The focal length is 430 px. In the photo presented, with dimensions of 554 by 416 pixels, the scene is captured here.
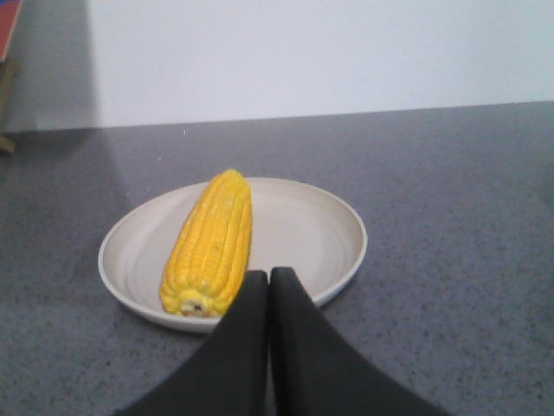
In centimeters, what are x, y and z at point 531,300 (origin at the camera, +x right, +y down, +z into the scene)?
(17.5, 7.3, 28.4)

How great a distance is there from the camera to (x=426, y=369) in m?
0.237

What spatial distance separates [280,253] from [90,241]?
0.171m

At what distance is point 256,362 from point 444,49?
2.296ft

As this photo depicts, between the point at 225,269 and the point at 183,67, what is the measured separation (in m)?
0.487

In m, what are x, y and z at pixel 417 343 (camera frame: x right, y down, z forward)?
(0.089, 0.091, 0.255)

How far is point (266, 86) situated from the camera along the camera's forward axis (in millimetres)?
685

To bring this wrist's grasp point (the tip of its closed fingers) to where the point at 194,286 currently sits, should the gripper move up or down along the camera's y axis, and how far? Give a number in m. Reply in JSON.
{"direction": "down", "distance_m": 0.025}

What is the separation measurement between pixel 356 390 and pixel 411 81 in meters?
0.692

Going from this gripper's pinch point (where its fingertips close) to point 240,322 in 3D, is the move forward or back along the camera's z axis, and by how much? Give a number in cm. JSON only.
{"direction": "back", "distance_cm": 3.4}

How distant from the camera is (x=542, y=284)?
0.976 ft

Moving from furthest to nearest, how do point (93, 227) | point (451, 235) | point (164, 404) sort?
point (93, 227)
point (451, 235)
point (164, 404)

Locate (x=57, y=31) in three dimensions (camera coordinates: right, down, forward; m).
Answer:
(-0.311, -0.235, 0.638)

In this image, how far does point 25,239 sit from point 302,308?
36.9 centimetres

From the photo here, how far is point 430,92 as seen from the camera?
69.6 centimetres

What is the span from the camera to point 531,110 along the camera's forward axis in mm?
668

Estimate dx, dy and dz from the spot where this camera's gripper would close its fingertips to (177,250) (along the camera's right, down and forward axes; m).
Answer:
(-0.056, 0.008, 0.148)

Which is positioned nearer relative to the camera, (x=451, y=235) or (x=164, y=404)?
(x=164, y=404)

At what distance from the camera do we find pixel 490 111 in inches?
26.58

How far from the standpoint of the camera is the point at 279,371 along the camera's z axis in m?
0.088

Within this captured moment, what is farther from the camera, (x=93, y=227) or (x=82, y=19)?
(x=82, y=19)

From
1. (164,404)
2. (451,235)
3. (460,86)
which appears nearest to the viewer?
(164,404)

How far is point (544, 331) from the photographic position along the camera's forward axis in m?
0.259

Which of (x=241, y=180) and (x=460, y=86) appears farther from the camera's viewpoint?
(x=460, y=86)

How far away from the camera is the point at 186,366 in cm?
7.2

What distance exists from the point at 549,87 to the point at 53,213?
0.748m

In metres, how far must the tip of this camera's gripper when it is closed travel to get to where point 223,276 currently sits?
0.137
